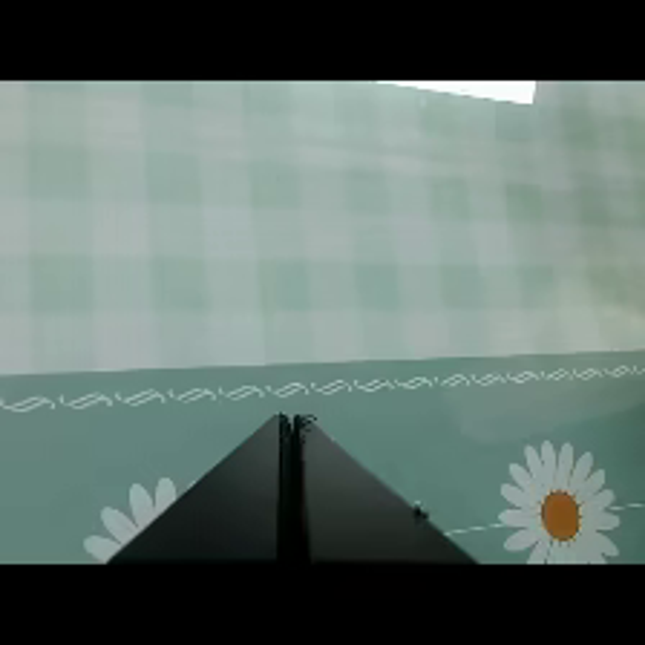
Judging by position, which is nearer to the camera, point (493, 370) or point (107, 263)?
point (107, 263)

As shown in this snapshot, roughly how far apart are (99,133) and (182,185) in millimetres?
66

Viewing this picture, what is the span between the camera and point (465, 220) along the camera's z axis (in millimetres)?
583

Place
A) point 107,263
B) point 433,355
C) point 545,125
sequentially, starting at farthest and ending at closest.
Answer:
point 545,125 → point 433,355 → point 107,263

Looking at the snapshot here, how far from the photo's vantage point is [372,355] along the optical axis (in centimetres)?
52.3

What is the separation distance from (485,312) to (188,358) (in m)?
0.252

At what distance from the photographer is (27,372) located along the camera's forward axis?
42.9cm

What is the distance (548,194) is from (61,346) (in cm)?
44.1

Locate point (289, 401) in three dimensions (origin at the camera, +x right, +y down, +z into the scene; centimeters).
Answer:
(-0.8, 4.8, 48.9)

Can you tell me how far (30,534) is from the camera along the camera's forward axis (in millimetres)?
410

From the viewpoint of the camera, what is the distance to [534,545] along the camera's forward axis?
0.538 meters

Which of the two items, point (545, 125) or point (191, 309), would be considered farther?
point (545, 125)

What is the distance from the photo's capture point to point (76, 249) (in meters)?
0.457

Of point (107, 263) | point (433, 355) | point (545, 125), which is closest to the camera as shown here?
point (107, 263)

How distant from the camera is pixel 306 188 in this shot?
533 mm

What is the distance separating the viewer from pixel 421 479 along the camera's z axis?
20.26 inches

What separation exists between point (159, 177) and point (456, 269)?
9.76 inches

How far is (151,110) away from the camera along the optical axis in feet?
1.636

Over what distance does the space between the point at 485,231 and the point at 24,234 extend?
36.5 centimetres

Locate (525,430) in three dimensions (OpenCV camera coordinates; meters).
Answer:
(0.182, 0.078, 0.559)

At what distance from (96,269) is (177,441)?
0.126m

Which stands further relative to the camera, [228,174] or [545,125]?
[545,125]

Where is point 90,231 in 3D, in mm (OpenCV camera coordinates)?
(-140, -68, 463)
